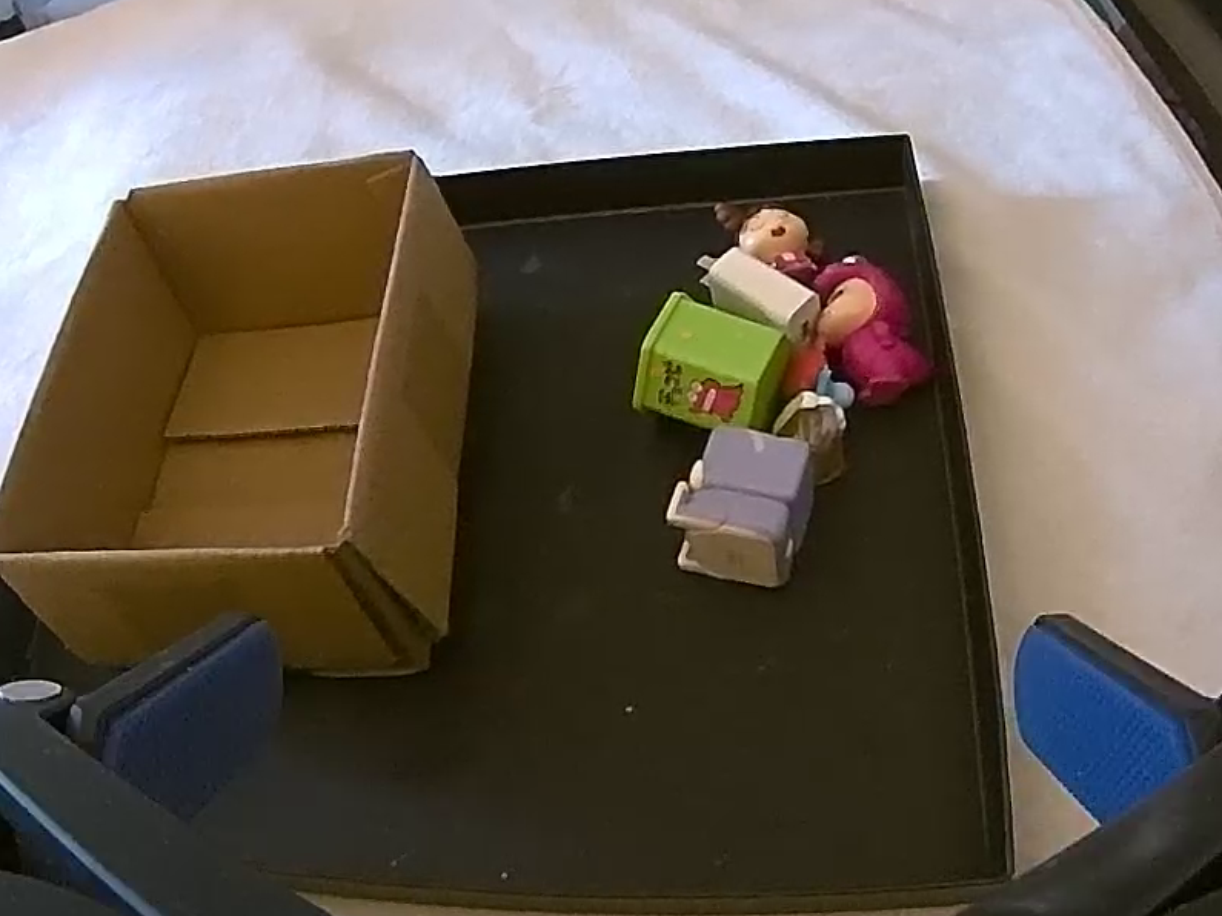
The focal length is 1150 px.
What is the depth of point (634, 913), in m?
0.32
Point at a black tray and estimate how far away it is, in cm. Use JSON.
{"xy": [615, 729], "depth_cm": 36.6}
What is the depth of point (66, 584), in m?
0.34
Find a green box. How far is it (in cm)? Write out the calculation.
Position in the image: (709, 368)
Endpoints: (643, 347), (777, 386)
Span in the image = sqrt((777 - 643)^2 + (386 - 347)^2) = 140 px
Actual span ≈ 5.1 cm
Depth = focal length * actual span / span in the image = 1150 * 5.1 / 140 = 41.9 cm
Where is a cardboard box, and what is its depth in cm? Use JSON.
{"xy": [248, 409], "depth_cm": 47.5}
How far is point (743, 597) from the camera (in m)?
0.39
